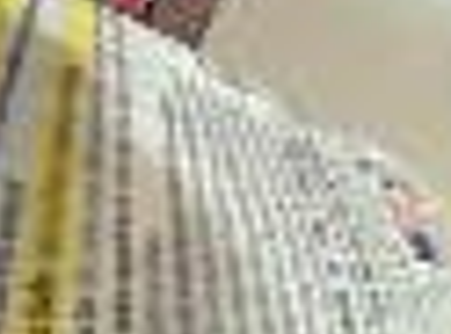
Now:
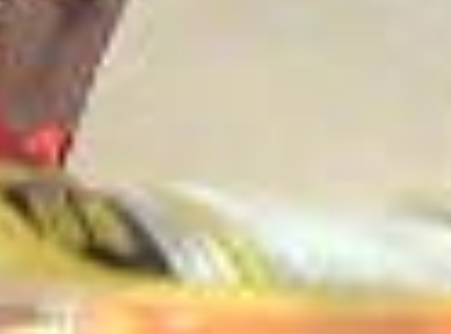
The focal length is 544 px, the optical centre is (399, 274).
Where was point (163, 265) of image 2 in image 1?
moved
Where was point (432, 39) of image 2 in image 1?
out of view
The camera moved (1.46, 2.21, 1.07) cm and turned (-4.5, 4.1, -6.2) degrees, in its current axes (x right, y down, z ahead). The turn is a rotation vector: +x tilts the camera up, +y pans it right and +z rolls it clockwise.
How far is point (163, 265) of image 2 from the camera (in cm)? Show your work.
Same point in image 1: it moved, so can't triangulate
Depth: about 5.4 cm
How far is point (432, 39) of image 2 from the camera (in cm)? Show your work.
Same point in image 1: out of view, so can't triangulate
Depth: about 15.2 cm
